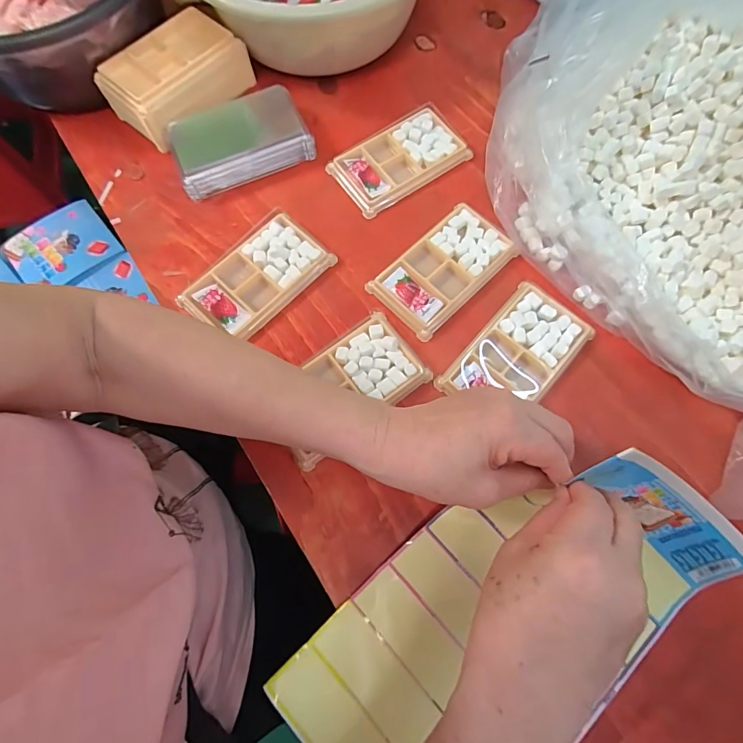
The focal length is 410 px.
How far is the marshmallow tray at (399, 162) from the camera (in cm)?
43.7
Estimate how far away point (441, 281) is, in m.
0.393
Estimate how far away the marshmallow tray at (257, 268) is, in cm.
39.7
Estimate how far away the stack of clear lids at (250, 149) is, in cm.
43.7
